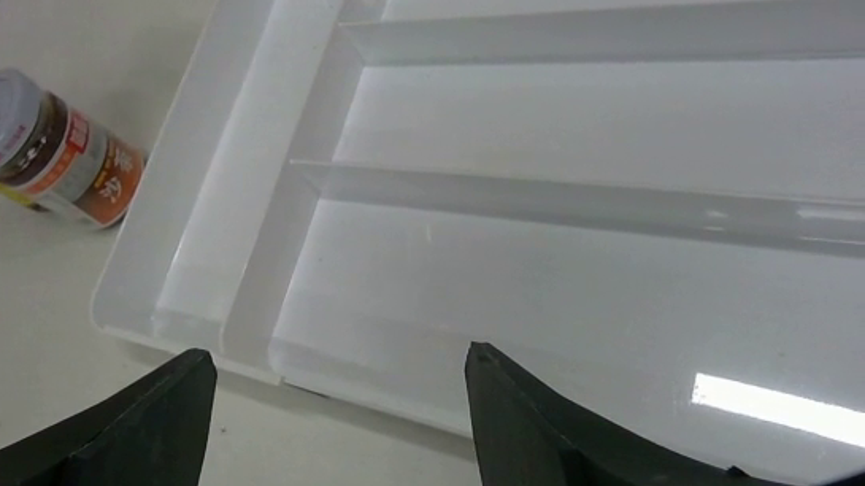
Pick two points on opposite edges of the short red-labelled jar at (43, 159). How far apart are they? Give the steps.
Actual size ≈ 5.6 cm
Opposite edges: (26, 194), (70, 108)
Size in the image = √((70 - 26)² + (194 - 108)²) = 97 px
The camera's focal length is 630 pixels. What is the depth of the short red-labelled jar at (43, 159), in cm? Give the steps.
Distance = focal length · actual size / size in the image = 630 · 5.6 / 97 = 36.4 cm
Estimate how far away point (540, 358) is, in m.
0.252
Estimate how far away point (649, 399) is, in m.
0.229
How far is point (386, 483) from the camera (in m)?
0.266
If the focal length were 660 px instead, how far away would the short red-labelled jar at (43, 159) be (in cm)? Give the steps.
Distance = focal length · actual size / size in the image = 660 · 5.6 / 97 = 38.1 cm
